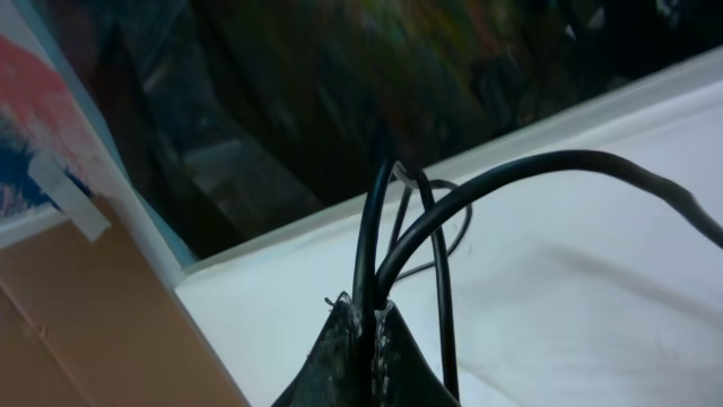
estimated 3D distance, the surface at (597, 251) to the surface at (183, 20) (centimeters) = 96.4
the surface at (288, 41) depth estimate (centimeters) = 99.7
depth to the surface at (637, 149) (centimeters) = 25.8
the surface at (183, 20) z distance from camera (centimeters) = 87.1
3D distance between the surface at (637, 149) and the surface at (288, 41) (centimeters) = 92.7
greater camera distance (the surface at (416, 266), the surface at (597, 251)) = surface at (416, 266)
